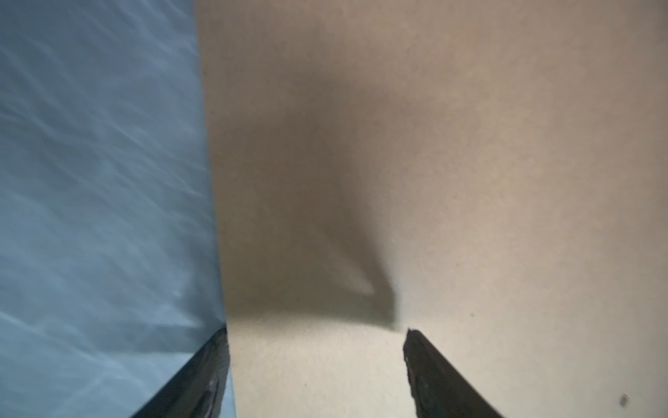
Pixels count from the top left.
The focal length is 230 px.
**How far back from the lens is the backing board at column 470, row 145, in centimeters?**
8.4 centimeters

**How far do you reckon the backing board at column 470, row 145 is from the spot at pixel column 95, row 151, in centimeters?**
12.3 centimeters

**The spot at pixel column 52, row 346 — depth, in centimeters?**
8.6 centimeters

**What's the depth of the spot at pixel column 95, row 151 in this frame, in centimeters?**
7.0 centimeters

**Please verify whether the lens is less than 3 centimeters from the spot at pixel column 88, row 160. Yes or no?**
No

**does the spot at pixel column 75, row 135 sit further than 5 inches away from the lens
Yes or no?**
No

